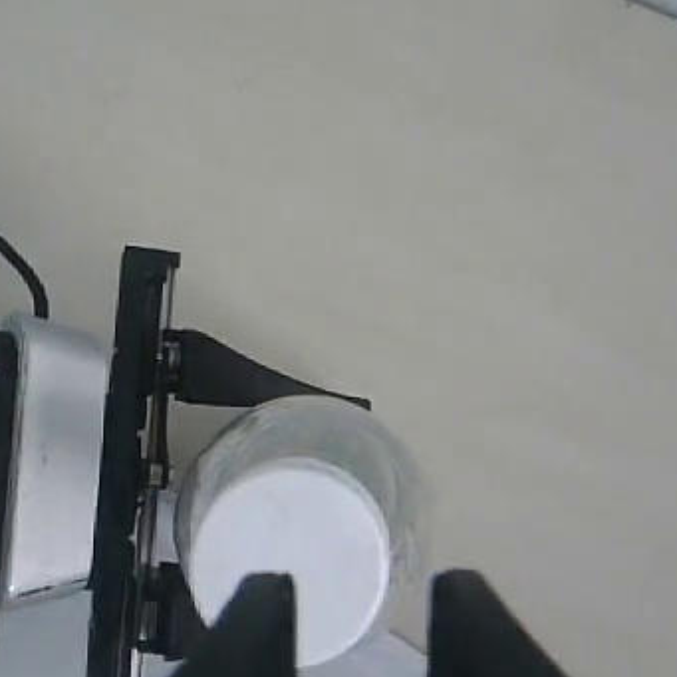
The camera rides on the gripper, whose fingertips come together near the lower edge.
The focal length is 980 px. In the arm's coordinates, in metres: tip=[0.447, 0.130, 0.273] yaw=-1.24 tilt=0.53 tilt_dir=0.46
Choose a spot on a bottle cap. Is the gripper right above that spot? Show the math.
Bottle cap: pixel (290, 550)
Going straight down, the gripper lands at: (382, 617)
Offset right in the picture: about -0.017 m
Offset up in the picture: about 0.012 m
Picture right, in the arm's axes = (cos(yaw), sin(yaw)) = (cos(-1.24), sin(-1.24)) = (0.325, -0.946)
Picture up, in the arm's axes = (-sin(yaw), cos(yaw)) = (0.946, 0.325)
Move = offset right * picture right + offset up * picture up = -0.017 * (0.325, -0.946) + 0.012 * (0.946, 0.325) = (0.006, 0.020) m
New position = tip + move = (0.447, 0.130) + (0.006, 0.020) = (0.453, 0.150) m
Length of the move = sqrt(0.006^2 + 0.020^2) = 0.021 m
Lined up (within 0.02 m)? 0.021 >= 0.02, so no
